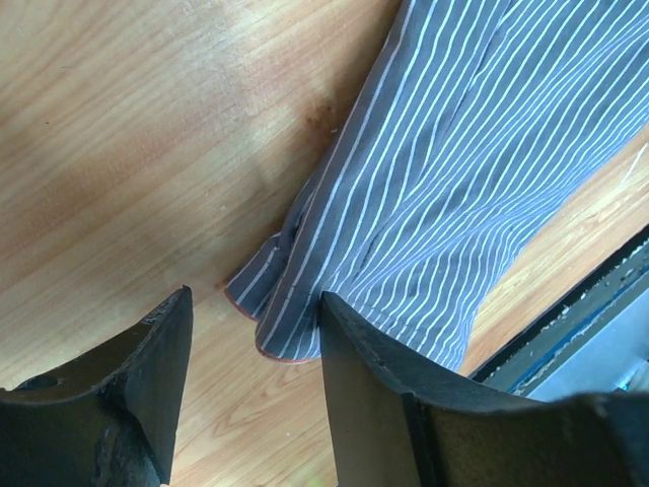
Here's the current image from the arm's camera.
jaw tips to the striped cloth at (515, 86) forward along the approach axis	7.8 cm
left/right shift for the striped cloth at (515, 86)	10.3 cm right
